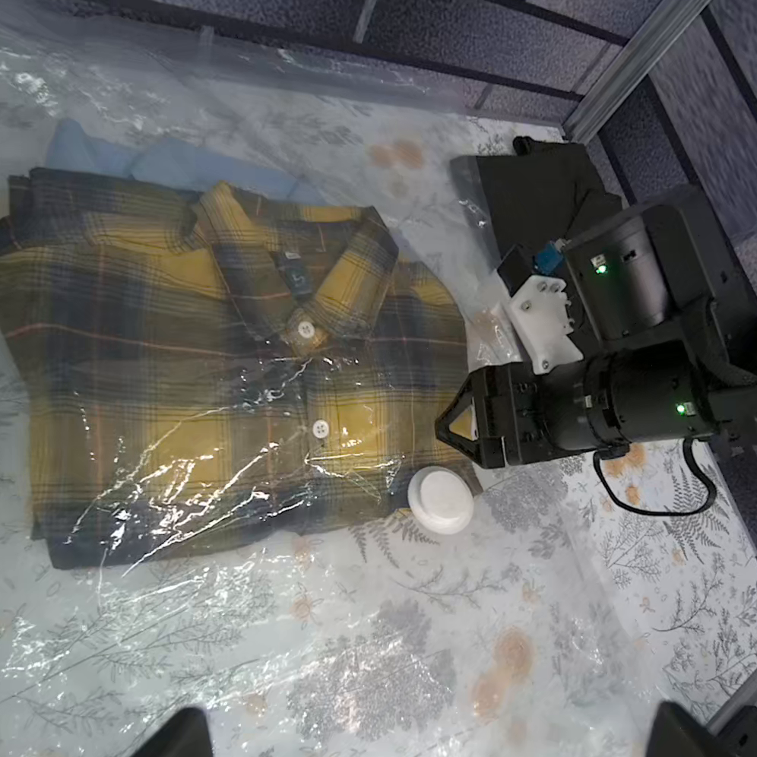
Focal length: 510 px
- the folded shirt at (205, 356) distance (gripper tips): 29.4 centimetres
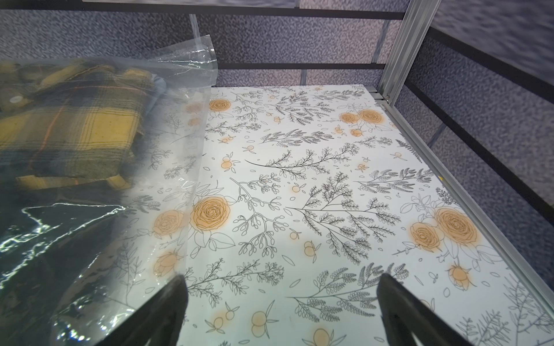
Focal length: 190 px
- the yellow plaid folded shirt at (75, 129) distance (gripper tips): 25.8 centimetres
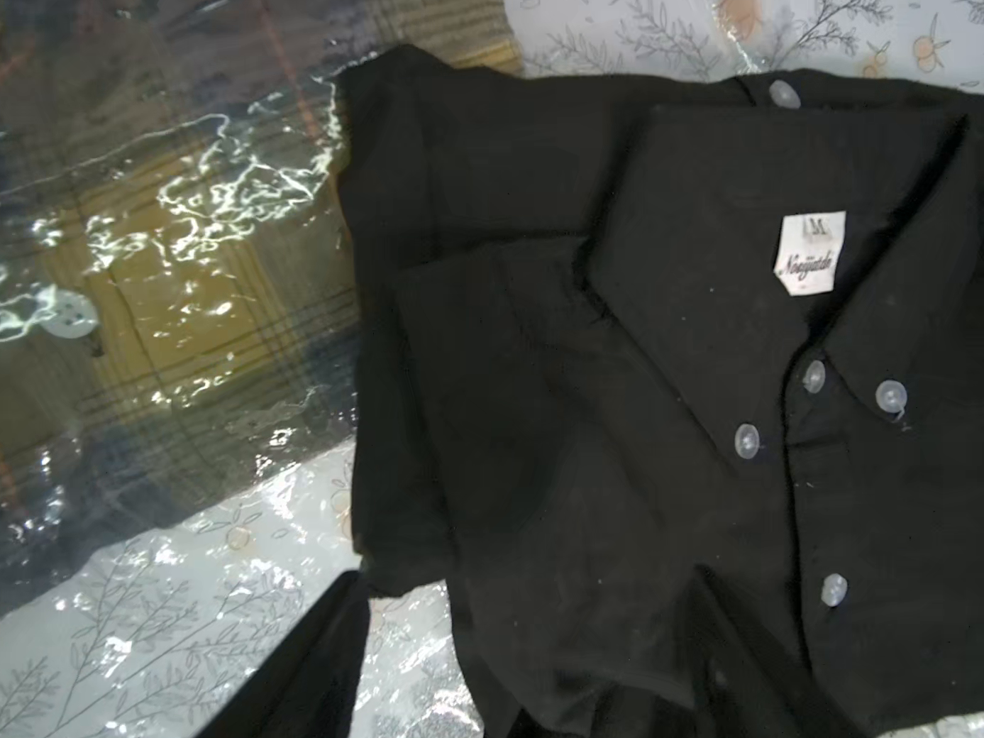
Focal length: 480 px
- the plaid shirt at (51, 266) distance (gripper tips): 13.6 centimetres
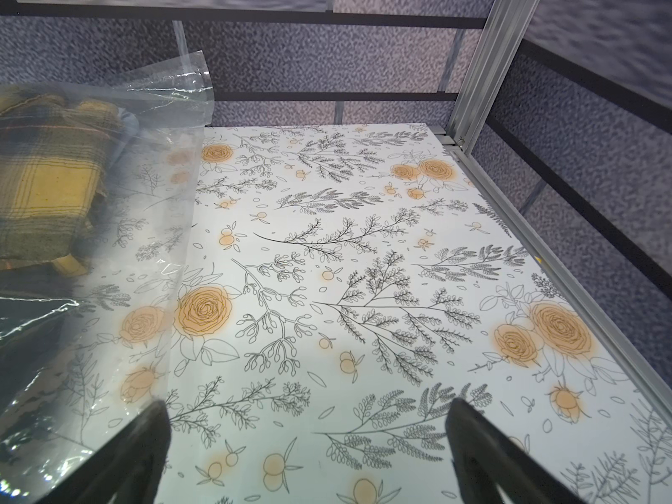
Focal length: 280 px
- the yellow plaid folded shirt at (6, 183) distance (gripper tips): 26.2 centimetres
